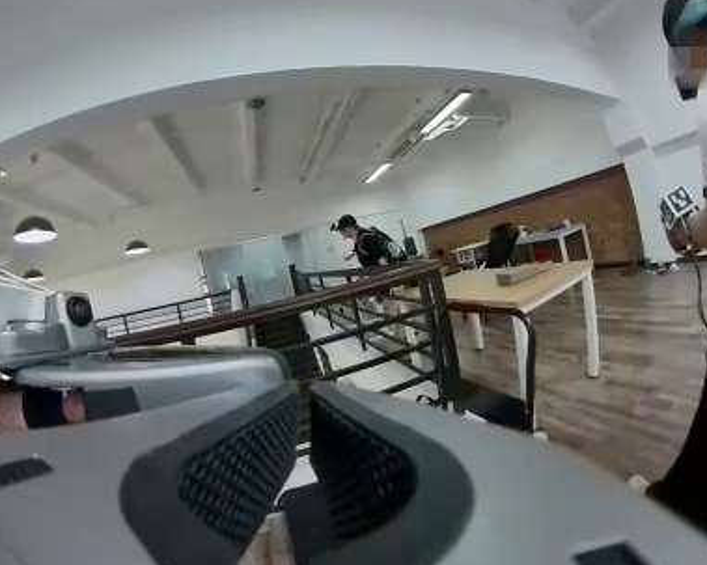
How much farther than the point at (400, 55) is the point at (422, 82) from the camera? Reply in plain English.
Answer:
About 24 cm.
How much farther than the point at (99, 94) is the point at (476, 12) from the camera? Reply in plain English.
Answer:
About 77 cm.
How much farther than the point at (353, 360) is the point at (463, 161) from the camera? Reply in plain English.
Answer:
About 200 cm.
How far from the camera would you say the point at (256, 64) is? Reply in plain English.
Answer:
That's 111 cm.
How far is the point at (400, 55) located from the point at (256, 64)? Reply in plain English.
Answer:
It's about 86 cm.
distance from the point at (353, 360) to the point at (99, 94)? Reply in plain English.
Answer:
They're about 343 cm apart.
